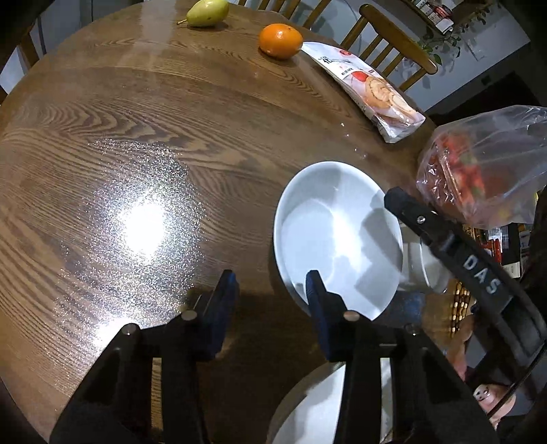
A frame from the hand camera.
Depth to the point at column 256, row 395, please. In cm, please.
Around 12.4 centimetres.
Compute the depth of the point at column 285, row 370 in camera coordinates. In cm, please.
Around 13.9 centimetres.
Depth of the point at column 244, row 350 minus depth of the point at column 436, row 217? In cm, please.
Around 4.0 centimetres.
